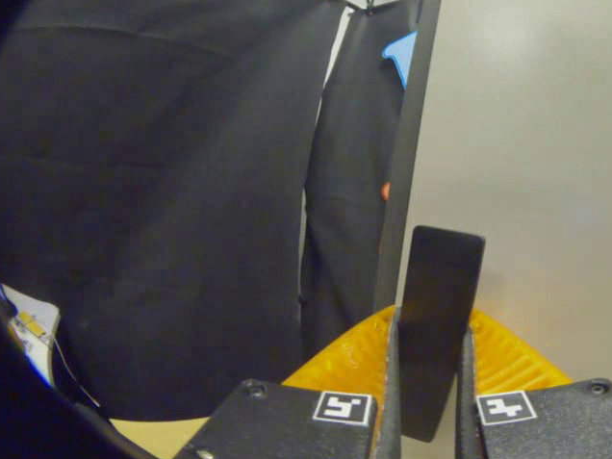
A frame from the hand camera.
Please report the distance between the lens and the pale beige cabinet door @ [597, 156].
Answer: about 8.5 centimetres
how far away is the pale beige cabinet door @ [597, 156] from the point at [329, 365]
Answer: about 14.0 centimetres
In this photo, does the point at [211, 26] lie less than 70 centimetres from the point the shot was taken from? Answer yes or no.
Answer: no
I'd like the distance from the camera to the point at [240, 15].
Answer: about 100.1 centimetres
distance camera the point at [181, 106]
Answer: about 106.6 centimetres
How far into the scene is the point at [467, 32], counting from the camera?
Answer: about 12.7 centimetres
